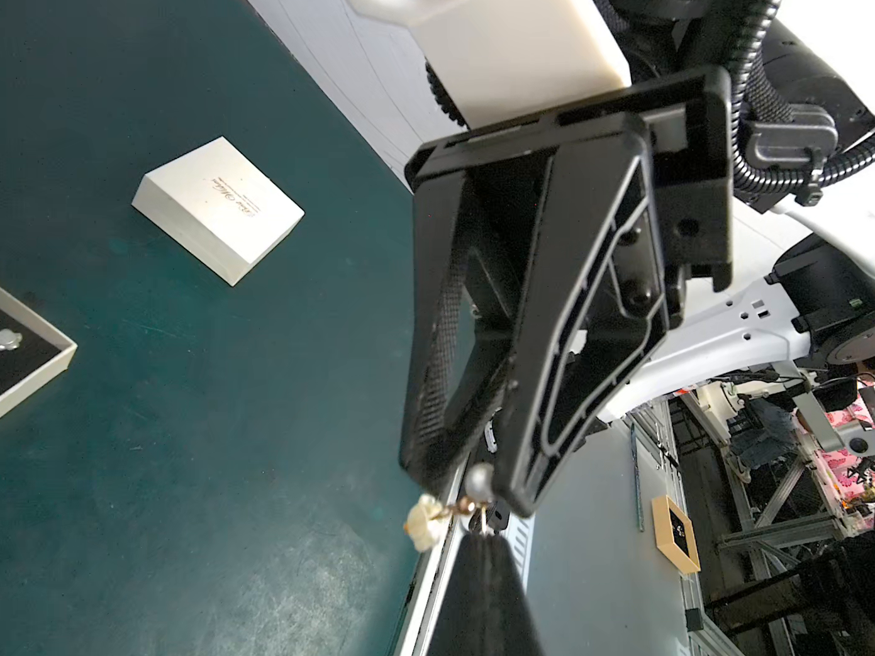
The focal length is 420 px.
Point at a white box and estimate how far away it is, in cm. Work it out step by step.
Pixel: (222, 205)
Endpoints: (180, 244), (253, 164)
Apparent size = √((253 - 180)² + (244 - 164)²) = 108 px
Real size ≈ 9.5 cm
Depth = focal length × real size / apparent size = 420 × 9.5 / 108 = 36.9 cm
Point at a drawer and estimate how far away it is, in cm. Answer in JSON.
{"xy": [4, 407], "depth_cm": 22.0}
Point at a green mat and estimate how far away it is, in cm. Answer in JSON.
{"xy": [180, 479], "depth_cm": 27.3}
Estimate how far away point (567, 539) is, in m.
0.538
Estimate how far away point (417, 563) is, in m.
0.378
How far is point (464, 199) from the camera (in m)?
0.122
